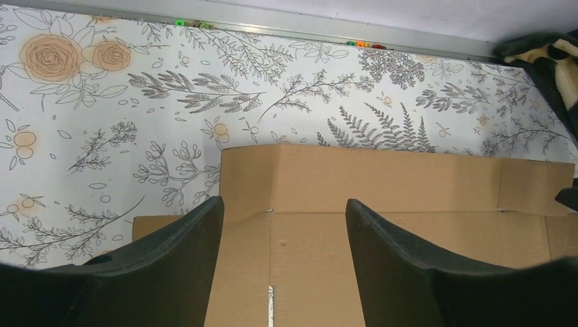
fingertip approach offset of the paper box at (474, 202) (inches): 3.6
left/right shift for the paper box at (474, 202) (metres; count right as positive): 0.201
